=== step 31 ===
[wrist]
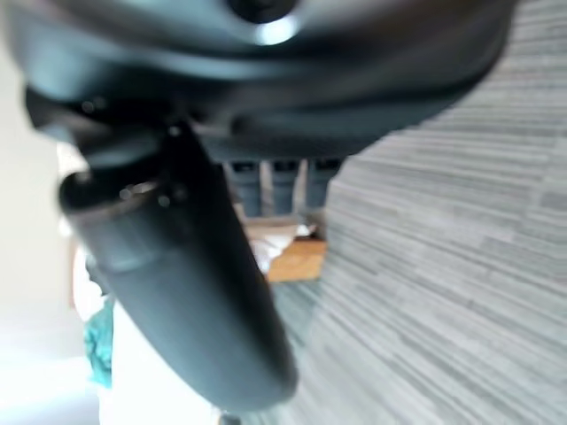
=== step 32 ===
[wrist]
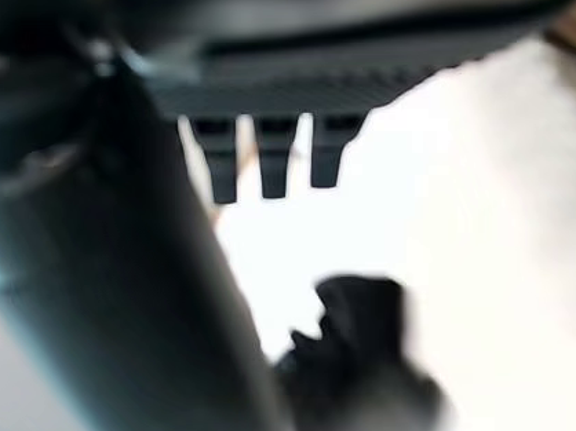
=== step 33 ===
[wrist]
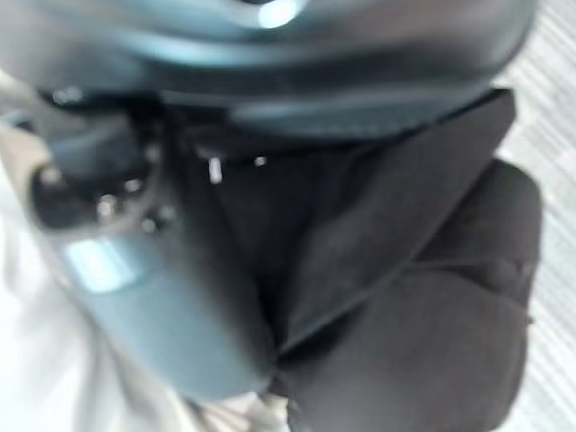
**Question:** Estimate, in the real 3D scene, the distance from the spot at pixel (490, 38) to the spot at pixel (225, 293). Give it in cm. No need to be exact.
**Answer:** 7 cm

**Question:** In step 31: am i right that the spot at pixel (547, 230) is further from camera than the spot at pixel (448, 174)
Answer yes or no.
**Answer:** No

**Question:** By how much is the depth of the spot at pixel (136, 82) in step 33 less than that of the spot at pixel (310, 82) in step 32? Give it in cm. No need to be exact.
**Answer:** 2 cm

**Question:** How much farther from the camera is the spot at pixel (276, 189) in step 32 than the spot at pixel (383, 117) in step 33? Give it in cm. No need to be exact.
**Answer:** 11 cm

